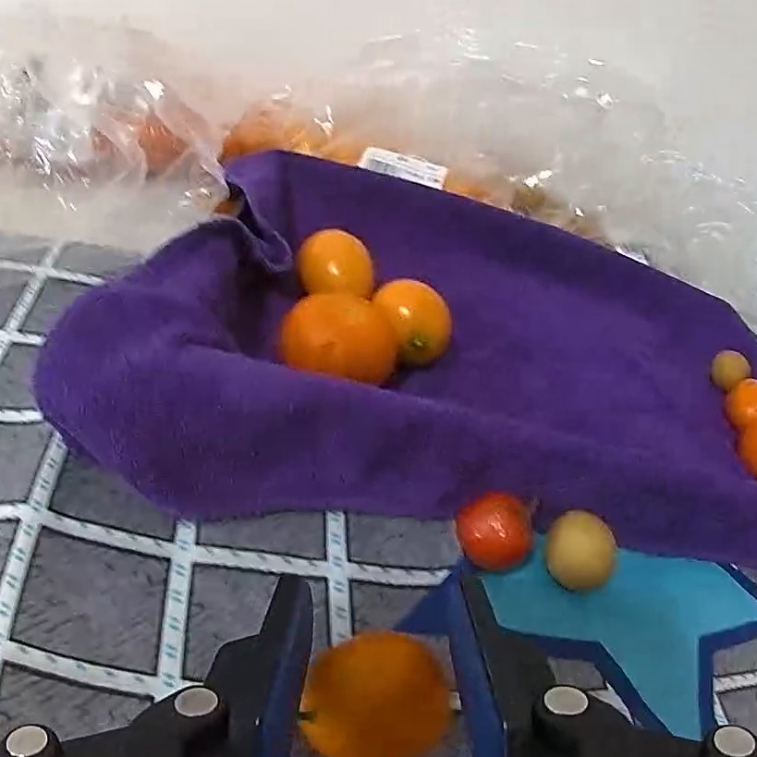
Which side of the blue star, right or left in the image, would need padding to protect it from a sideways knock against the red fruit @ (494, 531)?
left
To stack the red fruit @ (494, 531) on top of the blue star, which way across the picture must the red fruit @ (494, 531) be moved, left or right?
right
